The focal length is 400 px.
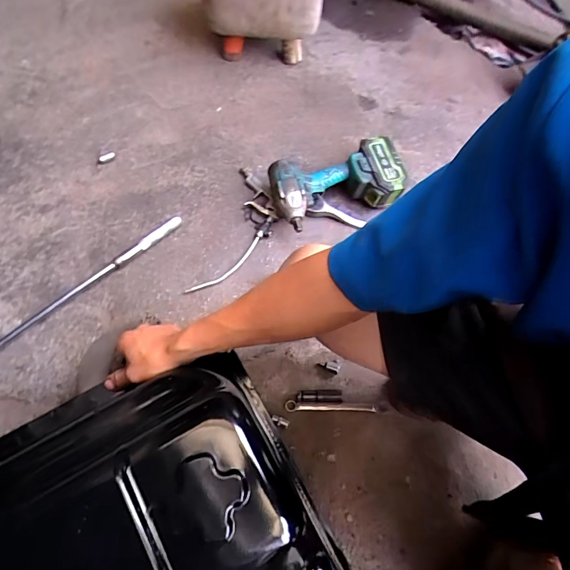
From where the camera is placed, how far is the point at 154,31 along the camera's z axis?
1.024 m

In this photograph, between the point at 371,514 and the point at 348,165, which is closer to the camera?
the point at 371,514

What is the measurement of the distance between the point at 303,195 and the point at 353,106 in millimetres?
326

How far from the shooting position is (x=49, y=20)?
0.986m

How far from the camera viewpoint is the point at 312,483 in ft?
2.202

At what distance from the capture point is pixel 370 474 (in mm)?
678

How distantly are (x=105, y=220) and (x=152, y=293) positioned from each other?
191 millimetres

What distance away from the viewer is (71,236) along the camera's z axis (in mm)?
796

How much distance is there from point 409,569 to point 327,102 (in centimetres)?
92.0

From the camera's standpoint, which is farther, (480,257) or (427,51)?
(427,51)

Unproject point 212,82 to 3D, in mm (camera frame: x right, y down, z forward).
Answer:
(-174, -484, 962)

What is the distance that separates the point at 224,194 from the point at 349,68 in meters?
0.468

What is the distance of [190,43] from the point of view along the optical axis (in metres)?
1.036

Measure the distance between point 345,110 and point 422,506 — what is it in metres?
0.816

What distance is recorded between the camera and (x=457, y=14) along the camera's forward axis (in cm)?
112.1

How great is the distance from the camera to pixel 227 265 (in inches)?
30.28

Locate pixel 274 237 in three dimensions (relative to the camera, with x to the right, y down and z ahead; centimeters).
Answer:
(-2.0, -9.4, 79.4)

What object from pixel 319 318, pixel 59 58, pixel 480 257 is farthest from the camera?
pixel 59 58

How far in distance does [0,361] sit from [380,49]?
1.073 meters

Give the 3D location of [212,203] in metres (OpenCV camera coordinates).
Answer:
(-0.149, -0.165, 0.821)

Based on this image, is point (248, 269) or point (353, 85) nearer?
point (248, 269)

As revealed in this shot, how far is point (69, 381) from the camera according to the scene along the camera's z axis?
69.6 cm

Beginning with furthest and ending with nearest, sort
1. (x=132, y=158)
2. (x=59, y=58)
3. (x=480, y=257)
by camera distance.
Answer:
(x=59, y=58), (x=132, y=158), (x=480, y=257)
